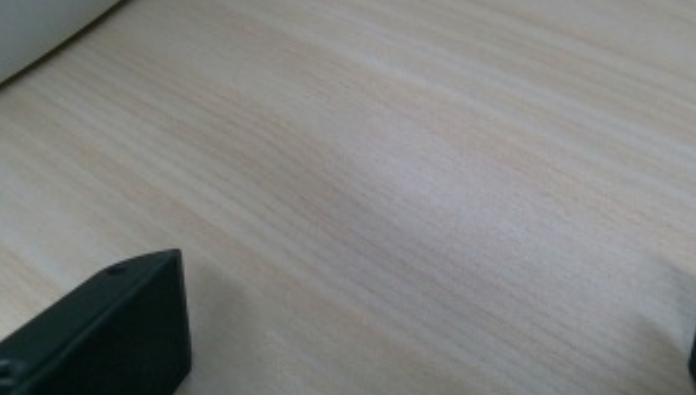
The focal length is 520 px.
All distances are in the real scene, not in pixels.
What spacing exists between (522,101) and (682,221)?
1.77 inches

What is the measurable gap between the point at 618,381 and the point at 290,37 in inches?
4.38

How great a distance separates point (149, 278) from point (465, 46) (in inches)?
3.86

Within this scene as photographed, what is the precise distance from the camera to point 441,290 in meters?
0.103

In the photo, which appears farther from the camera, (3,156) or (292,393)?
(3,156)

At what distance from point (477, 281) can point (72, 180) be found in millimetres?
92

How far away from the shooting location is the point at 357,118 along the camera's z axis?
0.411ft

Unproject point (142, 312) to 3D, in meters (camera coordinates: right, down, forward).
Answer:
(-0.027, 0.016, 0.071)

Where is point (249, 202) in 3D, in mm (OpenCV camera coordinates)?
(-21, 1, 116)

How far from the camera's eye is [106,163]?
12.4 centimetres

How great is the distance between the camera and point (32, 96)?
0.135 metres

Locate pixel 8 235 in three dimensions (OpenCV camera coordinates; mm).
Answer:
(-72, 8, 116)

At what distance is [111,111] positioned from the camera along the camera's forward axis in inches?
5.16

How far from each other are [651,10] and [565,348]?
9.8cm

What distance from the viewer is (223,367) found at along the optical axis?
0.098 meters

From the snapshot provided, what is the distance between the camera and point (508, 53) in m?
0.133

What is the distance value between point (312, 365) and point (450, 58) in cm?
8.3

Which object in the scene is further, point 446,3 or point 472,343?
point 446,3

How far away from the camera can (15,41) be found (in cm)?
12.7

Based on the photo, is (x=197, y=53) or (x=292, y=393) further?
(x=197, y=53)

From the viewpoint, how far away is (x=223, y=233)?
11.3cm
